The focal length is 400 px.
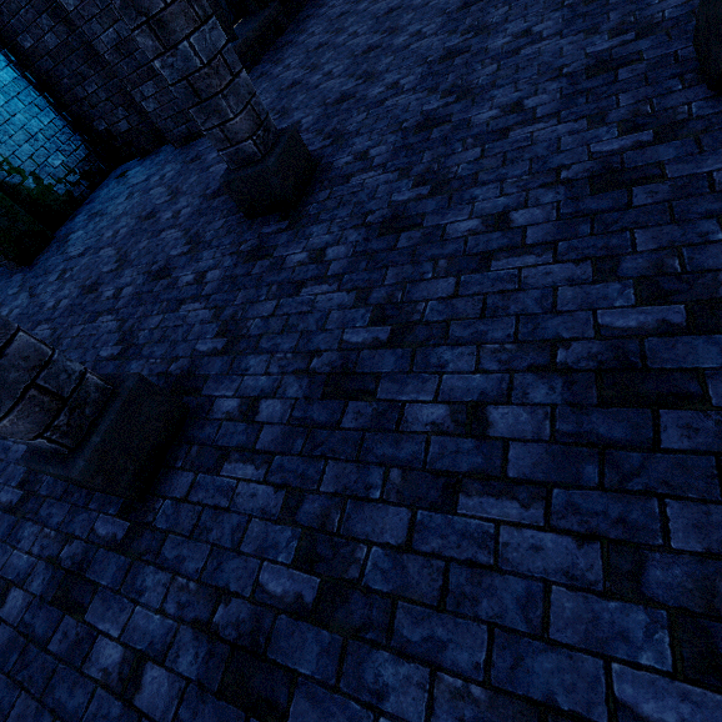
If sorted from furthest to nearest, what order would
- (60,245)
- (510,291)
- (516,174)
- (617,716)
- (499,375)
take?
(60,245) > (516,174) > (510,291) > (499,375) > (617,716)

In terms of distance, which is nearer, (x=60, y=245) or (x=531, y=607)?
(x=531, y=607)

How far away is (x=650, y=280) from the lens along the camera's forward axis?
2013 millimetres

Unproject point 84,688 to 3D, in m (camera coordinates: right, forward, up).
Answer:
(-1.43, 2.03, -1.69)

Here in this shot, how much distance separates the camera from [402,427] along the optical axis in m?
2.13

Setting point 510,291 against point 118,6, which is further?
point 118,6

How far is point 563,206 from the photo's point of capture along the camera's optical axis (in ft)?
8.40

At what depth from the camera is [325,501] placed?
207 cm

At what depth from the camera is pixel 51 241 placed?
26.3 feet

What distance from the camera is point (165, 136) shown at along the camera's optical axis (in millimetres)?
8366

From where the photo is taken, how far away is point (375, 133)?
14.5ft

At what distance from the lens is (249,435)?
8.46 feet

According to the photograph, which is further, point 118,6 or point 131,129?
point 131,129

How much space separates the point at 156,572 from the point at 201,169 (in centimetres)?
611

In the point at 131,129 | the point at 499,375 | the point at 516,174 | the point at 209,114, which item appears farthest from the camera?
the point at 131,129

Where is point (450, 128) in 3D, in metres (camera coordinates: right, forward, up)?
(0.83, 3.77, 2.17)

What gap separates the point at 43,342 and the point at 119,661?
1770 mm

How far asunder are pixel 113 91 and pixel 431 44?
637 centimetres

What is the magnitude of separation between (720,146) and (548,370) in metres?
1.74

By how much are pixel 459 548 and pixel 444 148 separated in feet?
10.9

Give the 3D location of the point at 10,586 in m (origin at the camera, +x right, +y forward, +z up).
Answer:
(-2.40, 2.72, -1.55)

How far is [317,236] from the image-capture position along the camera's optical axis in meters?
3.66

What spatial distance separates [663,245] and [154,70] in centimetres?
805
